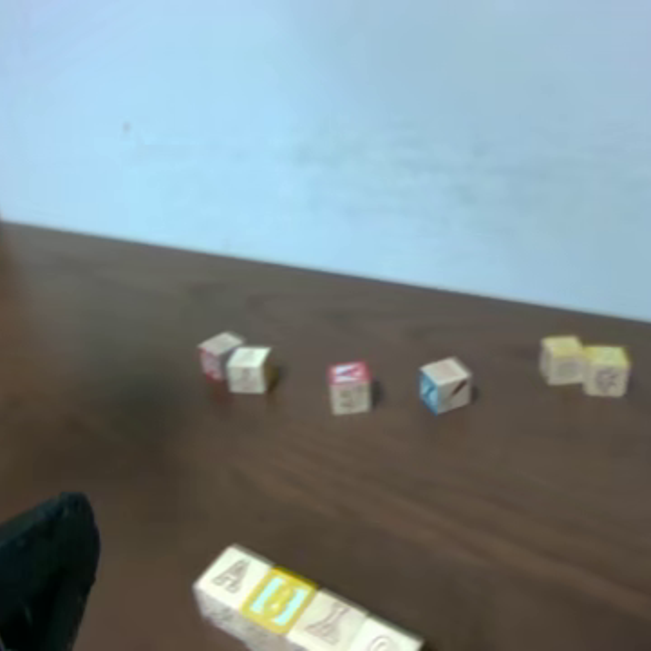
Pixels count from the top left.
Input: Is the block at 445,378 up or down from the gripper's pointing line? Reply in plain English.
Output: To aim directly at the block at 445,378, the end effector must shift, in its own frame, down.
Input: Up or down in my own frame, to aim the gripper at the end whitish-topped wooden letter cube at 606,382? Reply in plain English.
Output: In the end effector's frame, the vertical direction toward the end whitish-topped wooden letter cube at 606,382 is down.
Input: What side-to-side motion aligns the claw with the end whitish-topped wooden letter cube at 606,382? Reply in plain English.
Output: The sideways correction needed to align the end effector with the end whitish-topped wooden letter cube at 606,382 is 18.4 centimeters to the right.
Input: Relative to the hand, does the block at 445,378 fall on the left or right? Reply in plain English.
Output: Relative to the end effector, the block at 445,378 falls on the right.
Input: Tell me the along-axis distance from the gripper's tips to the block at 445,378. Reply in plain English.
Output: The block at 445,378 lies ahead of the gripper tips, along the gripper axis, by 33.2 centimeters.
